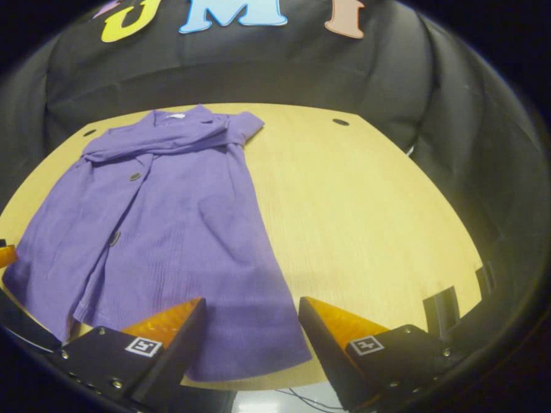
What's the distance to the garment @ <169, 219> from the camera position?
[1] 88.6cm [2] 43.2cm [3] 21.1cm [4] 181.8cm

[3]

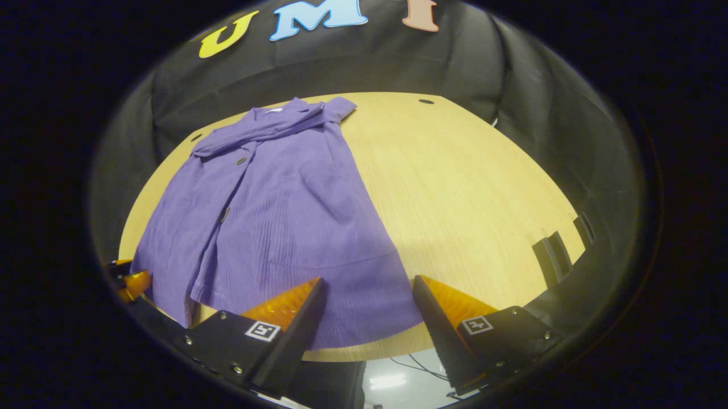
What's the distance to the table @ <466, 187> from the camera position?
[1] 34.1cm [2] 22.6cm [3] 14.9cm [4] 9.9cm

[2]

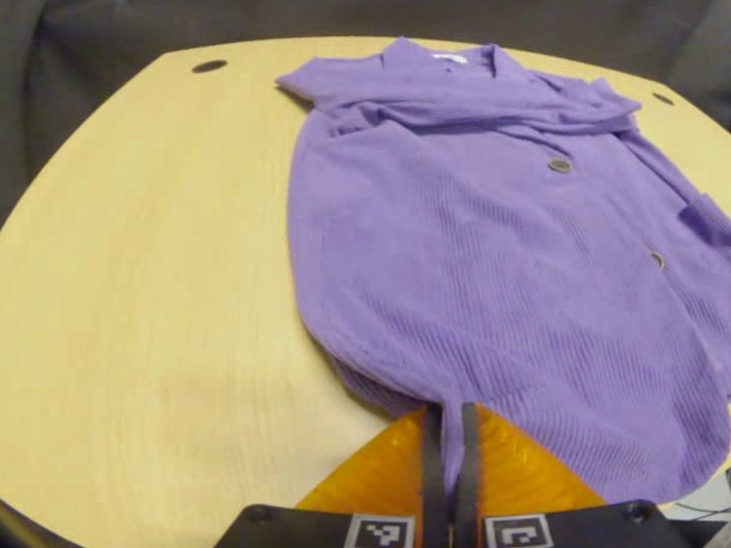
What's the distance to the purple buttoned garment @ <498, 269> from the camera position?
[1] 23.7cm [2] 35.6cm

[1]

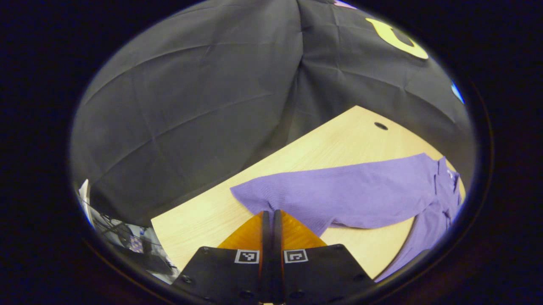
What's the distance to the table @ <322, 144> from the camera position?
[1] 26.8cm [2] 92.8cm [3] 14.4cm [4] 49.8cm

[1]

